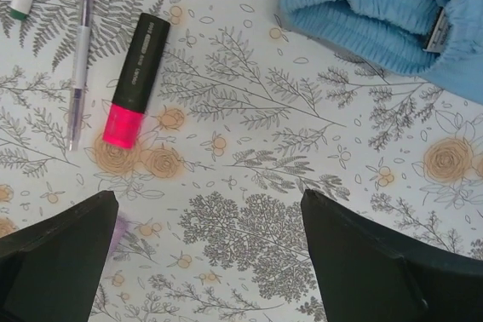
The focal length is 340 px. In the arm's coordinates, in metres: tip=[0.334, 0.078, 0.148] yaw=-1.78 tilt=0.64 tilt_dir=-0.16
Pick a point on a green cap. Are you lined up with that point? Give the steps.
Green cap: pixel (17, 14)
Going straight down, the gripper lands at: (216, 139)
Gap right in the image ≈ -0.152 m
Gap up in the image ≈ 0.099 m
Image right, in the arm's axes = (cos(yaw), sin(yaw)) = (cos(-1.78), sin(-1.78)) = (-0.208, -0.978)
Image up, in the arm's axes = (-sin(yaw), cos(yaw)) = (0.978, -0.208)
Move = gap right · image right + gap up · image up = -0.152 · (-0.208, -0.978) + 0.099 · (0.978, -0.208) = (0.128, 0.128) m
Goal = tip + move = (0.334, 0.078) + (0.128, 0.128) = (0.462, 0.206) m
Length of the move = √(0.128² + 0.128²) = 0.181 m
Lined up (within 0.02 m)? 0.181 ≥ 0.02, so no
